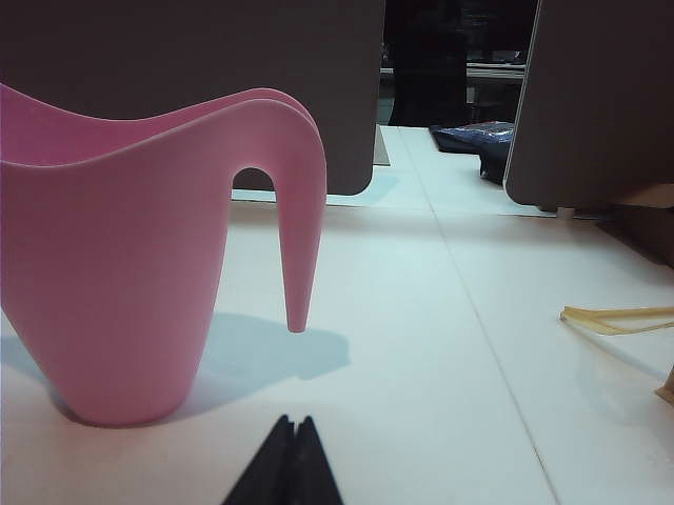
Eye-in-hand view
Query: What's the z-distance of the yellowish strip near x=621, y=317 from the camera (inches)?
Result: Looks like 18.9 in.
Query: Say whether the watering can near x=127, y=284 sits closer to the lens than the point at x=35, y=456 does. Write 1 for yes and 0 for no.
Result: 1
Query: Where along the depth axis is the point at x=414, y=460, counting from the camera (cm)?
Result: 31.0 cm or so.
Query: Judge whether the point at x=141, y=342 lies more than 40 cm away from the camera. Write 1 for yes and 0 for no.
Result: 0
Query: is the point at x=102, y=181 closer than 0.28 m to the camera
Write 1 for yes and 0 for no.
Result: 1
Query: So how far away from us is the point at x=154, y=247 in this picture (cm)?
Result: About 24.1 cm.
